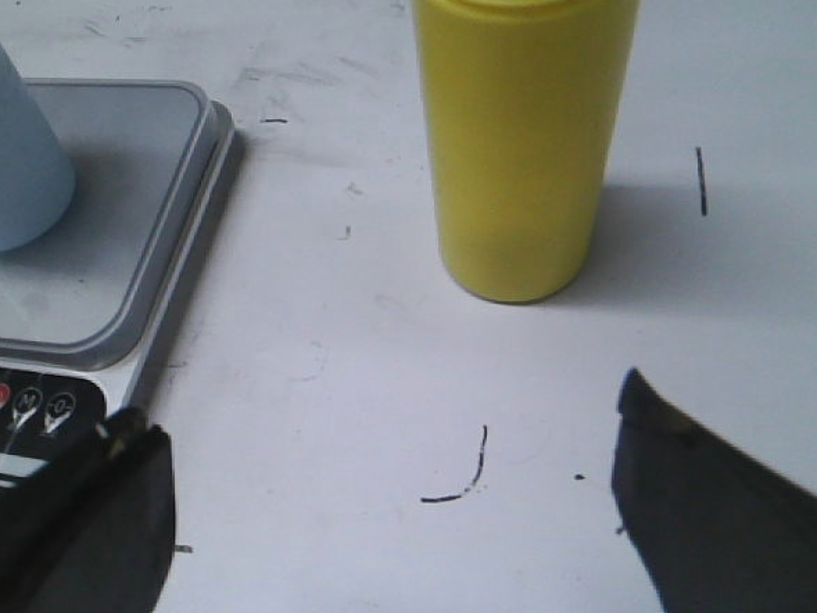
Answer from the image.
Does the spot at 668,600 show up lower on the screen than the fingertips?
yes
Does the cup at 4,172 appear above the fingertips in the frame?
yes
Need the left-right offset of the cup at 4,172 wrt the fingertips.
140mm left
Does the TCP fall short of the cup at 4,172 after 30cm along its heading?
no
